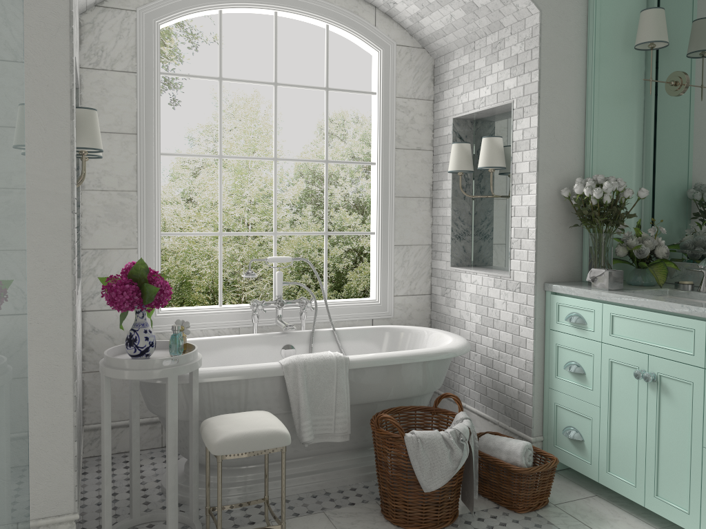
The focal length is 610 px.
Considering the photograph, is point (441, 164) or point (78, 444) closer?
point (78, 444)

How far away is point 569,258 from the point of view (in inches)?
147

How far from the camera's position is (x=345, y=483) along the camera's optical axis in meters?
3.47

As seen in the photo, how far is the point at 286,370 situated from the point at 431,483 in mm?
899

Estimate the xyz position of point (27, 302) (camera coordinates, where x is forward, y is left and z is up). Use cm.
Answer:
(260, 138, -27)

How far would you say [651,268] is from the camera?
3.44 metres

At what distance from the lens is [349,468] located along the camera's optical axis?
11.5 ft

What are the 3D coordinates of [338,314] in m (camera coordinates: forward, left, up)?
(4.46, 0.11, -0.55)

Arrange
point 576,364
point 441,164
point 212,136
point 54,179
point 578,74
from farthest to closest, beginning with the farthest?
point 212,136
point 441,164
point 578,74
point 576,364
point 54,179

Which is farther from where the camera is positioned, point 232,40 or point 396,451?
point 232,40

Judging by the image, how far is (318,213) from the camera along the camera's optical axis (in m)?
9.77

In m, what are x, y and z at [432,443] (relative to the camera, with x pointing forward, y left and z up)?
(2.87, -0.37, -0.96)

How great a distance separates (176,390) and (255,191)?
6.87 metres

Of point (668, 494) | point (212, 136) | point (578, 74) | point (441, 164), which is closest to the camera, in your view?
point (668, 494)

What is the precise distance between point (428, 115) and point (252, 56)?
5353 millimetres

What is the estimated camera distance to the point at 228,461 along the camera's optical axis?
10.7 ft

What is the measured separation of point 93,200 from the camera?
3.79 metres

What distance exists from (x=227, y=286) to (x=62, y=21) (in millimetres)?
6882

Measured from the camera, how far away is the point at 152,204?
393 centimetres

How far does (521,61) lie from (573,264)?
128 cm

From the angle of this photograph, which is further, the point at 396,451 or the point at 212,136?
the point at 212,136

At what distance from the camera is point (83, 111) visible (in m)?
2.96

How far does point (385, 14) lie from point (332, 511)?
11.1 ft
